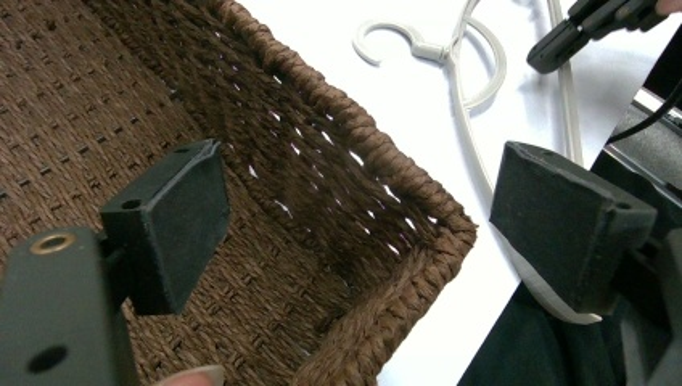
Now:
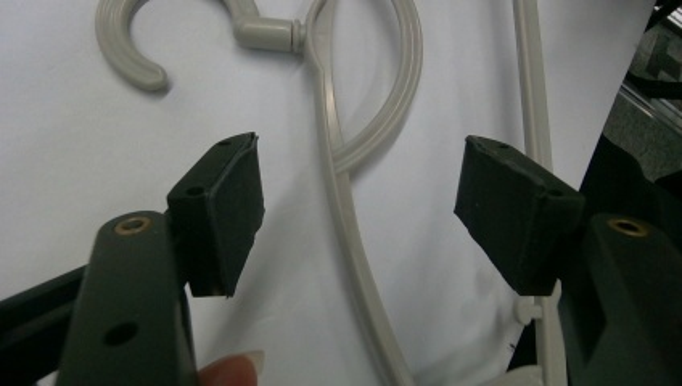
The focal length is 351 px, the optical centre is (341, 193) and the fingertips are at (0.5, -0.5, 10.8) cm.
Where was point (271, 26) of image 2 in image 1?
[432, 45]
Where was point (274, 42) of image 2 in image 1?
[431, 54]
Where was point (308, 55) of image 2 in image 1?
[448, 61]
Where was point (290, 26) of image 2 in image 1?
[441, 47]
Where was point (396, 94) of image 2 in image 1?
[490, 85]
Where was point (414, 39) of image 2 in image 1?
[502, 62]
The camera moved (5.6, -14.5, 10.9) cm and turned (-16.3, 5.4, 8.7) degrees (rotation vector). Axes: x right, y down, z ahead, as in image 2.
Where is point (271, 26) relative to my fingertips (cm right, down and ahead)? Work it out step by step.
In image 1: (432, 45)
Lens distortion: small
Corrected for the turn = (432, 45) rotated by (16.3, -5.4, -8.7) degrees = (376, -101)
Disparity in y = -101 − 26 = -127 px
Pixels from centre = -101 − 193 = -294 px
Depth = (focal length × move down − pixels from centre × move ahead) / disparity = (351 × (-14.5) − (-294) × 10.9) / (-127) = (-5089.5 − (-3204.6)) / (-127) = -1884.9 / (-127) = 14.8 cm
Right of the camera = (x − centre x) × depth / focal length = (271 − 341) × 14.8 / 351 = -3.0 cm
Down from the camera = (y − centre y) × depth / focal length = (26 − 193) × 14.8 / 351 = -7.0 cm
Offset = (right, down, depth) − fingertips = (-3.0, -7.0, 14.8) − (0.5, -0.5, 10.8) = (-3.5, -6.5, 4.0) cm
Would closing now pinch that exact spot? no
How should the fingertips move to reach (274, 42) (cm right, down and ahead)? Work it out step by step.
In image 1: (431, 54)
Lens distortion: small
Corrected for the turn = (431, 54) rotated by (16.3, -5.4, -8.7) degrees = (376, -88)
Disparity in y = -88 − 42 = -130 px
Pixels from centre = -88 − 193 = -281 px
Depth = (focal length × move down − pixels from centre × move ahead) / disparity = (351 × (-14.5) − (-281) × 10.9) / (-130) = (-5089.5 − (-3062.9)) / (-130) = -2026.6 / (-130) = 15.6 cm
Right of the camera = (x − centre x) × depth / focal length = (274 − 341) × 15.6 / 351 = -3.0 cm
Down from the camera = (y − centre y) × depth / focal length = (42 − 193) × 15.6 / 351 = -6.7 cm
Offset = (right, down, depth) − fingertips = (-3.0, -6.7, 15.6) − (0.5, -0.5, 10.8) = (-3.5, -6.2, 4.8) cm
Would closing now pinch that exact spot? no
